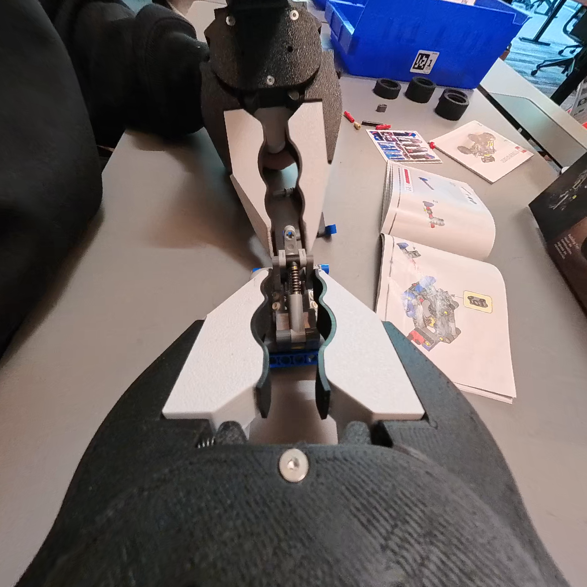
[INFO] farther from camera (the spot at (x=145, y=327) vs the spot at (x=449, y=407)): The spot at (x=145, y=327)
[INFO] depth to the spot at (x=493, y=309): 19.9 cm
[INFO] relative depth the spot at (x=212, y=194) wrt the spot at (x=242, y=109): 7.5 cm
[INFO] the spot at (x=521, y=222) ↔ the spot at (x=212, y=194) distance: 34.7 cm
